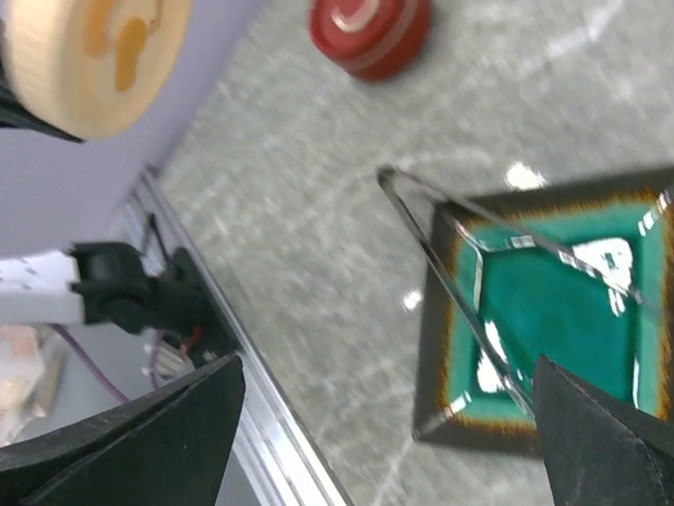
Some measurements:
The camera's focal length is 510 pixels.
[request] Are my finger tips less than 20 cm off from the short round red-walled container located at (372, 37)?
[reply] No.
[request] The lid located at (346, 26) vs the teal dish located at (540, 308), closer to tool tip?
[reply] teal dish
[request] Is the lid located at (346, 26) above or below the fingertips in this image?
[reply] Above.
